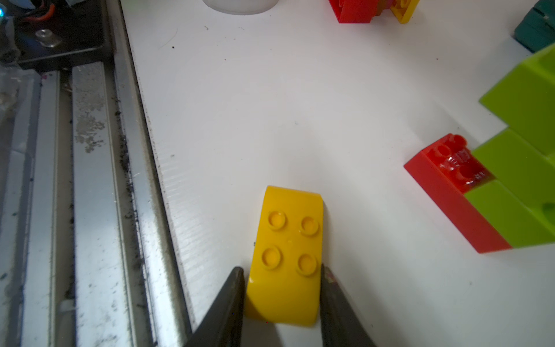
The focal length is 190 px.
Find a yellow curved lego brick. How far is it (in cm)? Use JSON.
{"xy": [282, 299], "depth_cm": 8.6}
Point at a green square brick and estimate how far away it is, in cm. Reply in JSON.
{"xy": [503, 217], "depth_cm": 9.8}
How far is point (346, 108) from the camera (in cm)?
16.5
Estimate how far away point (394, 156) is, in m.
0.15
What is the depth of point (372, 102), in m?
0.17
